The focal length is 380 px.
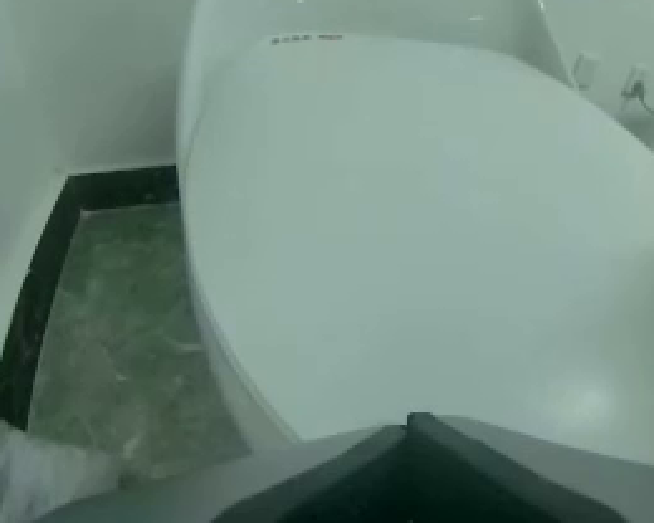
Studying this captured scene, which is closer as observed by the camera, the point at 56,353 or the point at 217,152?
the point at 217,152

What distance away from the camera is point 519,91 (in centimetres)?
27.4

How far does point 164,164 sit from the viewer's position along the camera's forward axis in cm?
77.0

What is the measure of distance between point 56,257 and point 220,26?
597 mm

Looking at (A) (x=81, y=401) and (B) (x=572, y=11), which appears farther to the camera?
(B) (x=572, y=11)

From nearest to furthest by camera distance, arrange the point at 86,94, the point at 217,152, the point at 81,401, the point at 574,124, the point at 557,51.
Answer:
1. the point at 217,152
2. the point at 574,124
3. the point at 557,51
4. the point at 81,401
5. the point at 86,94

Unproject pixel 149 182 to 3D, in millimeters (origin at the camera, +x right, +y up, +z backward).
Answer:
(-380, 163, -784)

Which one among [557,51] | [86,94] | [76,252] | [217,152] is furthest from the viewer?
[76,252]

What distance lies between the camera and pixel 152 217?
797mm

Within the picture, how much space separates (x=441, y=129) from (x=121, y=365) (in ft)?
1.94

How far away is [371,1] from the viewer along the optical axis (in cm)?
33.6

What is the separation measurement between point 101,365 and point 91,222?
1.153ft

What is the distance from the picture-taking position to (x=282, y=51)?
290mm

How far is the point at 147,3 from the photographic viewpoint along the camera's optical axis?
0.55 metres

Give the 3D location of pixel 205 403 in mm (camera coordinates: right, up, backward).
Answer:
(-182, -207, -545)

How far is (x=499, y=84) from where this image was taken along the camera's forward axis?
0.28 metres

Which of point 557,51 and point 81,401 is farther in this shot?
point 81,401

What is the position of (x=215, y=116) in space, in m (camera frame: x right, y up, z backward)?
(-0.074, 0.092, -0.236)

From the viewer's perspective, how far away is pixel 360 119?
0.769 feet

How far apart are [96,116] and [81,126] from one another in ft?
0.13

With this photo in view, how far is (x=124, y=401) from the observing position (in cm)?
53.9

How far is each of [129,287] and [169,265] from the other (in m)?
0.08

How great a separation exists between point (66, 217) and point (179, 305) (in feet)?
1.07
